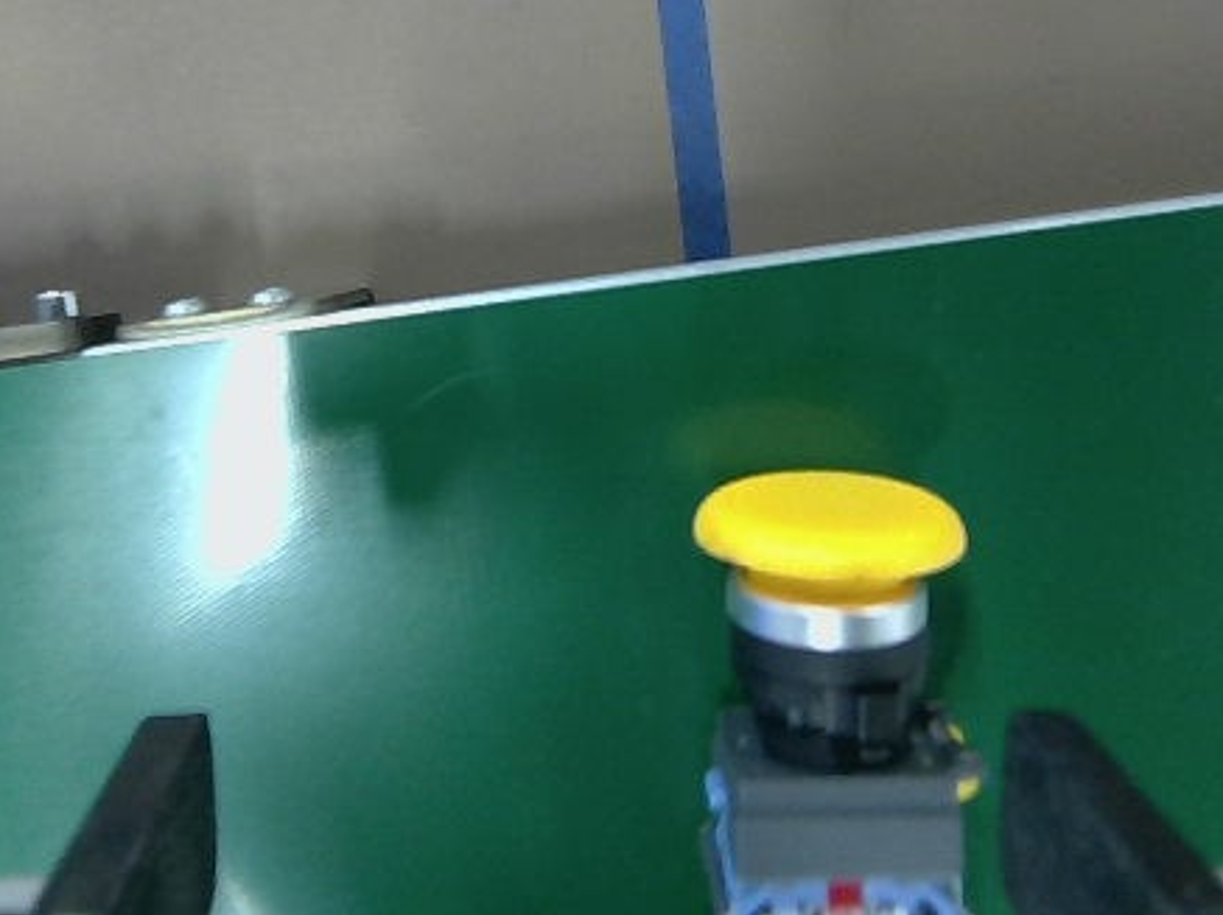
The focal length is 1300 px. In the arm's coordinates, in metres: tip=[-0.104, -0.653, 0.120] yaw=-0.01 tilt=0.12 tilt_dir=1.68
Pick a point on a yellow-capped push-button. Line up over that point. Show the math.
Yellow-capped push-button: at (821, 535)
Spot straight below the gripper: (603, 624)
Gap right in the image ≈ 0.033 m
Gap up in the image ≈ 0.017 m
Image right, in the arm's axes = (cos(yaw), sin(yaw)) = (cos(-0.01), sin(-0.01)) = (1.000, -0.010)
Image up, in the arm's axes = (-sin(yaw), cos(yaw)) = (0.010, 1.000)
Move = gap right × image right + gap up × image up = 0.033 × (1.000, -0.010) + 0.017 × (0.010, 1.000) = (0.033, 0.017) m
New position = tip + move = (-0.104, -0.653) + (0.033, 0.017) = (-0.071, -0.636) m
Length of the move = √(0.033² + 0.017²) = 0.037 m
Lined up before moving (within 0.02 m)? 0.037 ≥ 0.02, so no
